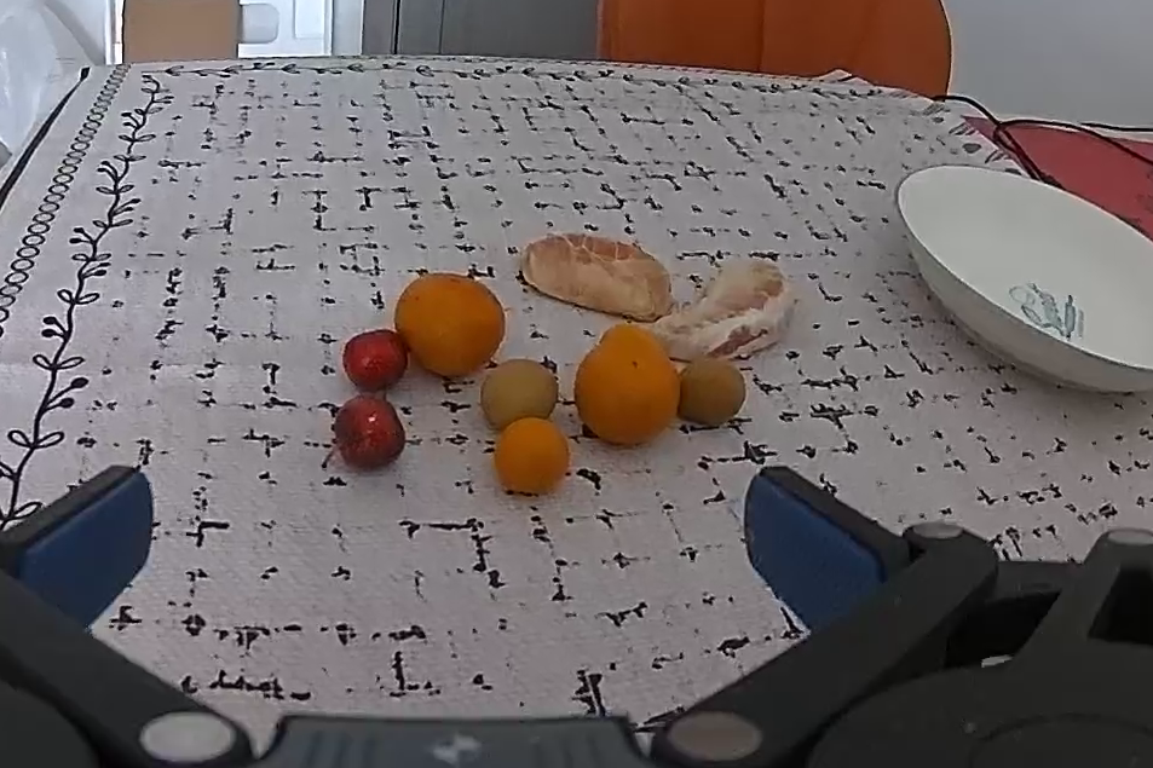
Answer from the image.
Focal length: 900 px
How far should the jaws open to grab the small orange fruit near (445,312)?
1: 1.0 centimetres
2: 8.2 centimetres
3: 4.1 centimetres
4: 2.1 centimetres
3
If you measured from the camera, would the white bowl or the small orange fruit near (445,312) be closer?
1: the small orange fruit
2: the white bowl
1
